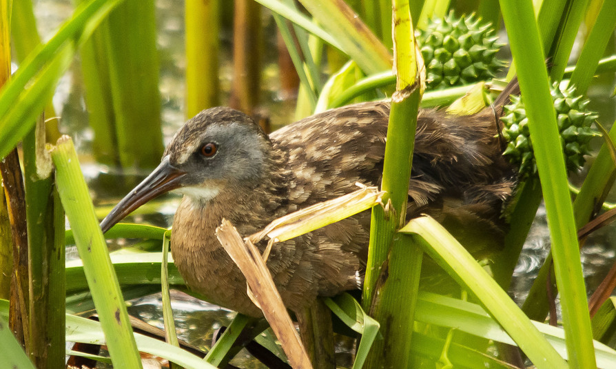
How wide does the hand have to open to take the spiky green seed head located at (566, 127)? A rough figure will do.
Roughly 4cm.
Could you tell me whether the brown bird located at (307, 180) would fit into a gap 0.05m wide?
Nope.
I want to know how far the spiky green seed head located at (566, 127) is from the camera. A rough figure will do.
Roughly 41cm.
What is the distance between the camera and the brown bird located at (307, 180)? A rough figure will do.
Roughly 43cm.
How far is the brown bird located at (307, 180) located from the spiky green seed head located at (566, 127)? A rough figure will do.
Roughly 11cm.
